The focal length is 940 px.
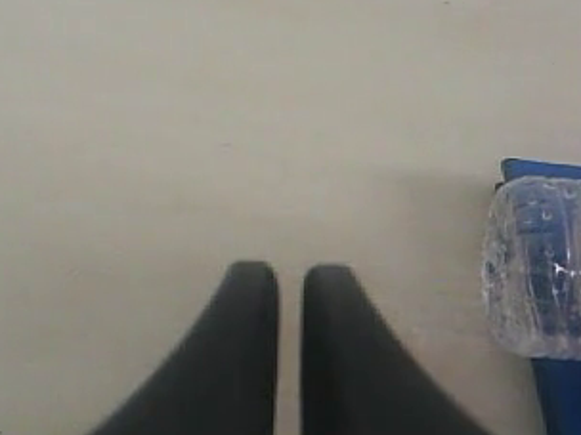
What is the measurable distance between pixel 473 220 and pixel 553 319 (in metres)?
0.140

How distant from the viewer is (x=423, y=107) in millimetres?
518

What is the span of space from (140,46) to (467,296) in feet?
0.822

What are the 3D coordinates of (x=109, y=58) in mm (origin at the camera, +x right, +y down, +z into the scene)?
(-102, -90, 526)

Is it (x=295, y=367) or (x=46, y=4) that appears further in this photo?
(x=46, y=4)

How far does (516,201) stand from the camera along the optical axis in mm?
327

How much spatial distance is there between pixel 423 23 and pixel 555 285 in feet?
1.085

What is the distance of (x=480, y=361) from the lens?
0.376 m

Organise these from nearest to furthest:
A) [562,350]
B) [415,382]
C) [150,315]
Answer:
[415,382]
[562,350]
[150,315]

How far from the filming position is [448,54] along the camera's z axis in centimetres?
57.1

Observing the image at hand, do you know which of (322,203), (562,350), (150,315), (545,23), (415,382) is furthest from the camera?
(545,23)

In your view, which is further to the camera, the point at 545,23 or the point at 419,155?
the point at 545,23

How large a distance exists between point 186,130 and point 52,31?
0.126 m

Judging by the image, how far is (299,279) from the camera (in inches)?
4.27

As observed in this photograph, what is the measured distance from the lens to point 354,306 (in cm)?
10.2

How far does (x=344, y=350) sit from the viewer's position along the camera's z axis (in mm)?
92

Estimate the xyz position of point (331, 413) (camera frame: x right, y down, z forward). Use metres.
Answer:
(0.003, 0.016, 0.081)

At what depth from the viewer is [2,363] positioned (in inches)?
13.83

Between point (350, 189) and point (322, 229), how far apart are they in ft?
0.113

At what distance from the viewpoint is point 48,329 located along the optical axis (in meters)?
0.366

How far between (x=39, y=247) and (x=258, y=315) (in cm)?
31.8

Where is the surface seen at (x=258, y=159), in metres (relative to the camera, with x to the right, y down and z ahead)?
(-0.016, -0.029, 0.466)
